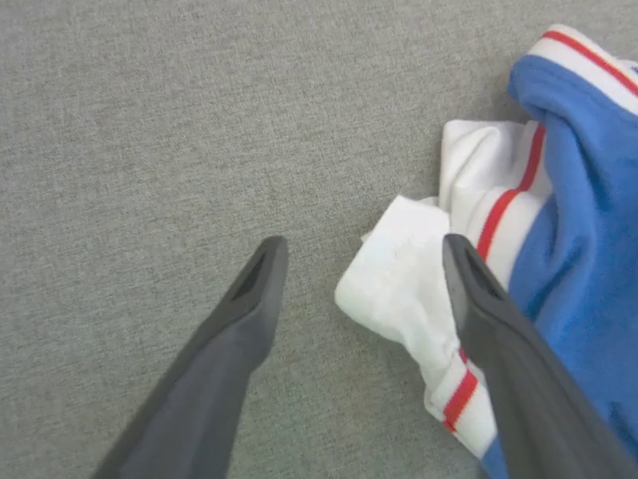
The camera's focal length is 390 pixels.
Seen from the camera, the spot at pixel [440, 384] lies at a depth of 12 cm.
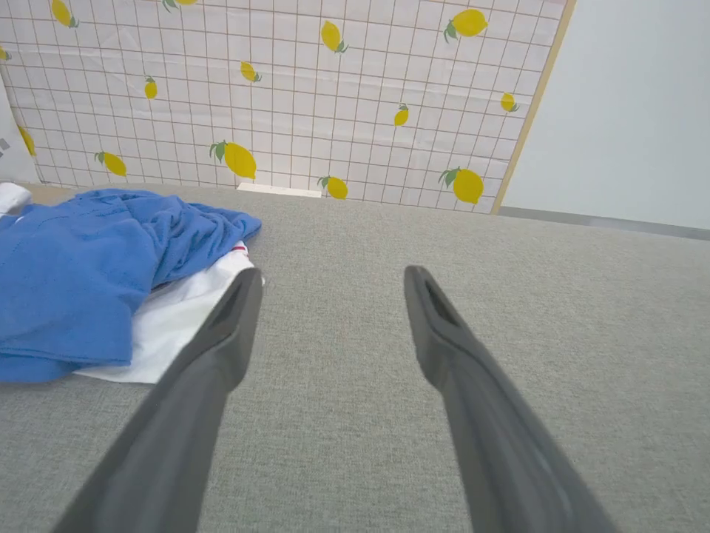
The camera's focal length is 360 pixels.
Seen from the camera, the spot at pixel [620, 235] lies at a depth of 45 cm.
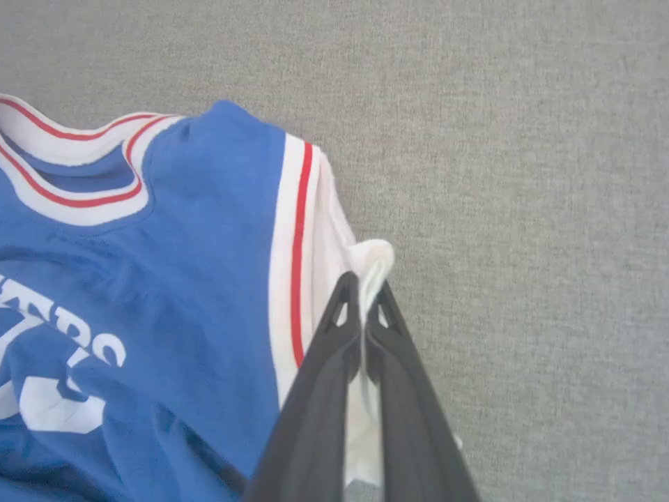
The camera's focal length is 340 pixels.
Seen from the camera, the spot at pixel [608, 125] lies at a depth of 15 cm.
